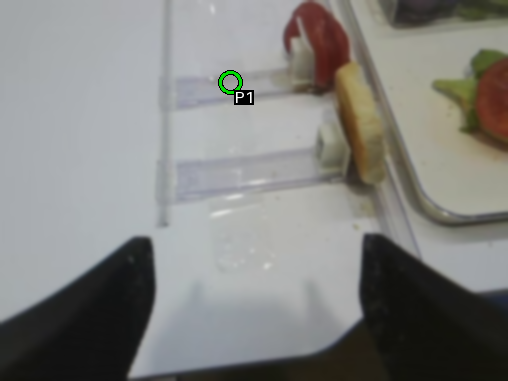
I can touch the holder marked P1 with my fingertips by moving 1.9 cm left, 2.2 cm up and 22.5 cm forward.
